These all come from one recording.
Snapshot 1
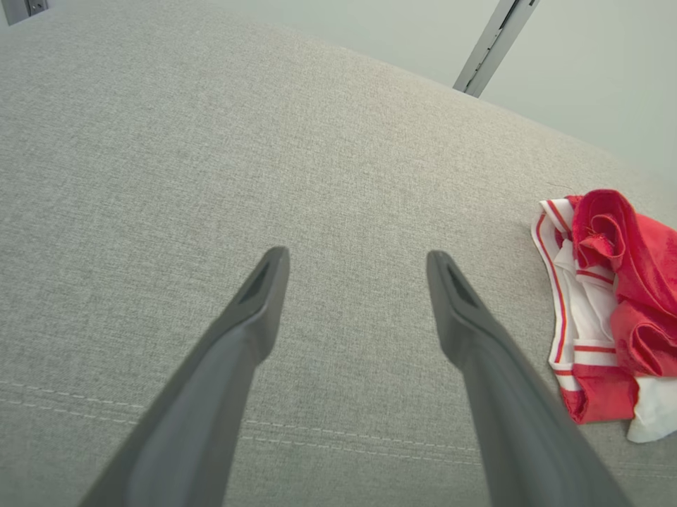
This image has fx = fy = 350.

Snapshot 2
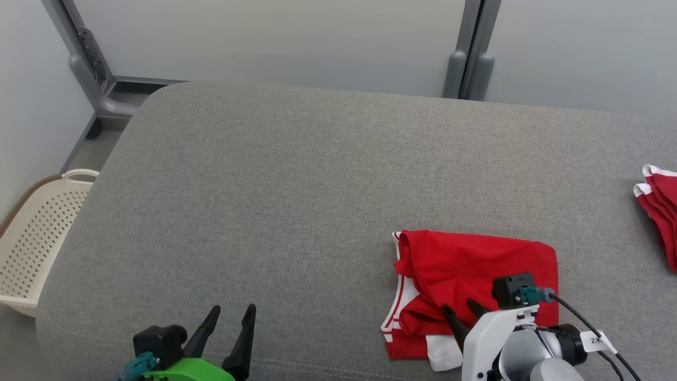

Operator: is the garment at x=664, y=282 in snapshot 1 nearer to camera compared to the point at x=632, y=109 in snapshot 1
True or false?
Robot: true
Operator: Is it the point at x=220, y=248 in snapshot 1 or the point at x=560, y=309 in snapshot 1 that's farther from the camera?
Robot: the point at x=560, y=309 in snapshot 1
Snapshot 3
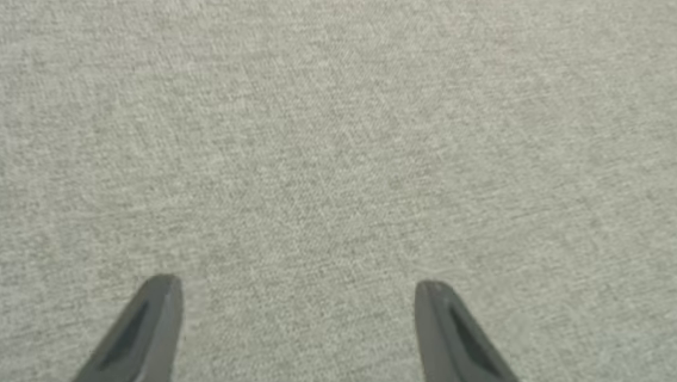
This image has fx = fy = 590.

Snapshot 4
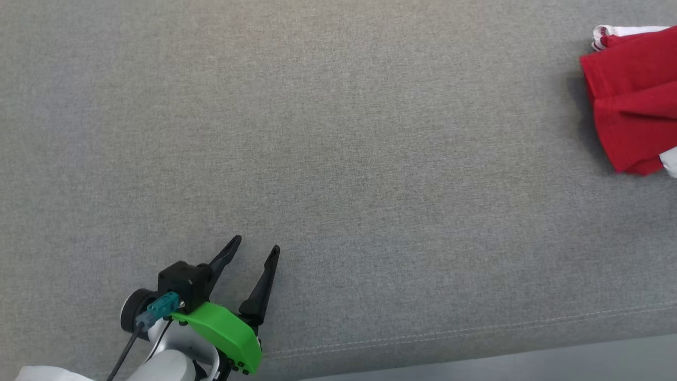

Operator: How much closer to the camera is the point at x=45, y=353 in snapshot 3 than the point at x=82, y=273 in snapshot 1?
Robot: 0.068 metres
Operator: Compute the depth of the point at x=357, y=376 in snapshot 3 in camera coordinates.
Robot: 0.130 metres
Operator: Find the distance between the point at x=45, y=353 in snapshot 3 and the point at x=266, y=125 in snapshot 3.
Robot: 0.083 metres
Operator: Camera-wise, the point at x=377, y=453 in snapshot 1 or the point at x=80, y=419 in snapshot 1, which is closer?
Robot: the point at x=80, y=419 in snapshot 1
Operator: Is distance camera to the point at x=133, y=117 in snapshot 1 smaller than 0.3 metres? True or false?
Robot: true
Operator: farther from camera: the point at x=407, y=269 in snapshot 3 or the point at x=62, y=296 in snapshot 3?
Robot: the point at x=407, y=269 in snapshot 3
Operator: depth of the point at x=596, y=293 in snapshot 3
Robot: 0.166 metres
